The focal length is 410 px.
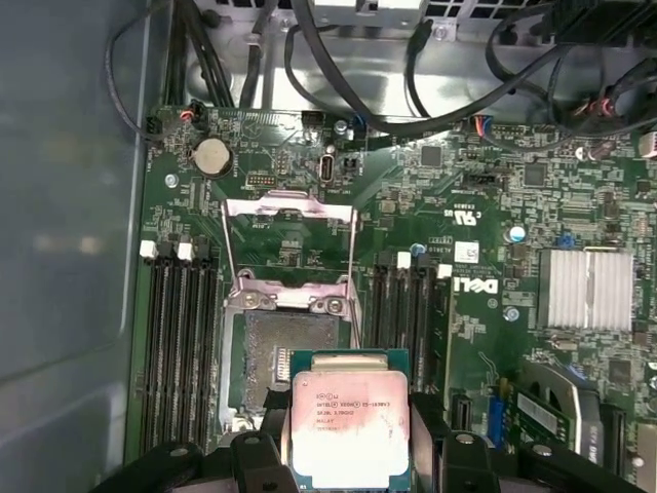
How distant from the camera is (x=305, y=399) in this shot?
0.492ft

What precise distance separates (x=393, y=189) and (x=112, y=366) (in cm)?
18.2

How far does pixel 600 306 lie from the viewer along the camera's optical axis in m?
0.21

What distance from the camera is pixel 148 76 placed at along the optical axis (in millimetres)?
233

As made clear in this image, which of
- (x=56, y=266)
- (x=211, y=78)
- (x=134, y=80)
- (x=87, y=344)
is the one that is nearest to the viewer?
(x=56, y=266)

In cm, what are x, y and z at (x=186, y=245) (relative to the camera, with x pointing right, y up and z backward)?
(-7.4, 0.3, -21.4)

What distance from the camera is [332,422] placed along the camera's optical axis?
5.86 inches

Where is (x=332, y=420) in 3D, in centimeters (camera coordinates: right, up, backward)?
(0.2, -6.2, -14.9)

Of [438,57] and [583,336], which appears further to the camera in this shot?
[438,57]

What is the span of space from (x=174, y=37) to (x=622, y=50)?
10.30 inches

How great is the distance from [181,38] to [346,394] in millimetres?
233

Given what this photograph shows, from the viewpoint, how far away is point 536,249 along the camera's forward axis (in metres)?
0.23

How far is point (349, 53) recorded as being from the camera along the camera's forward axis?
24.7 cm

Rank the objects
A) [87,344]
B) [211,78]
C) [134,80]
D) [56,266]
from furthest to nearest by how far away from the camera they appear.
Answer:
[211,78] → [134,80] → [87,344] → [56,266]

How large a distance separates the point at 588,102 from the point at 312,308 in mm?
194

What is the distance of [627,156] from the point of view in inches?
8.93

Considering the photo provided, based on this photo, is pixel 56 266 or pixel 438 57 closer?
pixel 56 266

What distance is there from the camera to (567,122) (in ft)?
0.73

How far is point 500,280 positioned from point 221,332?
0.16m

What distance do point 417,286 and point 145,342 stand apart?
0.513 ft

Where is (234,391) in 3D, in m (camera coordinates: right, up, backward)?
(-0.052, -0.078, -0.227)

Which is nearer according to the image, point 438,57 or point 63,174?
point 63,174

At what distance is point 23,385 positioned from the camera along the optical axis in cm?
15.5
